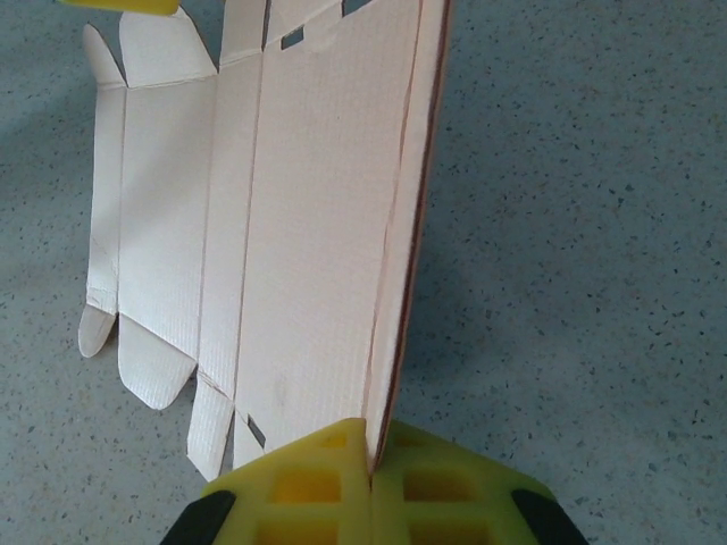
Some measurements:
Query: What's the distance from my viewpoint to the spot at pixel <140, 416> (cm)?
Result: Approx. 27.3 centimetres.
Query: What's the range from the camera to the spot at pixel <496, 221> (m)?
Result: Approx. 0.257 metres.
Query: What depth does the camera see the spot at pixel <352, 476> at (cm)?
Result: Approx. 6.8 centimetres.
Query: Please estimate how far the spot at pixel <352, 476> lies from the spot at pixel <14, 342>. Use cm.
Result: Approx. 34.8 centimetres.
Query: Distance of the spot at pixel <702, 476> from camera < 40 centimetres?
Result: Yep.
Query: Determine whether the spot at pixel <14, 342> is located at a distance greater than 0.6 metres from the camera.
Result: Nope.
